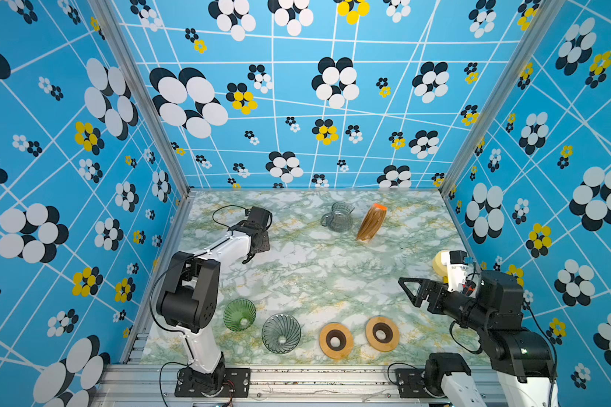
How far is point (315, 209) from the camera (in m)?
1.16
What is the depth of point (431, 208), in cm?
115.8
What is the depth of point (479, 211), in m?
1.04
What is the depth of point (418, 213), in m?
1.14
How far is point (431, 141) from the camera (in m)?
1.08
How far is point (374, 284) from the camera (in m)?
0.94
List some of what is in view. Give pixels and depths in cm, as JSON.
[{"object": "grey glass carafe", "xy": [340, 219], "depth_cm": 103.6}]
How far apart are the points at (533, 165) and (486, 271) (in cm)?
49.6
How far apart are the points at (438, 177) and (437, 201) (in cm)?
11.8
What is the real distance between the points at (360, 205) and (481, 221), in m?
0.46
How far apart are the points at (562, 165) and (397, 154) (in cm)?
51.5
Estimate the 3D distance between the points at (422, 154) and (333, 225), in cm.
48.5
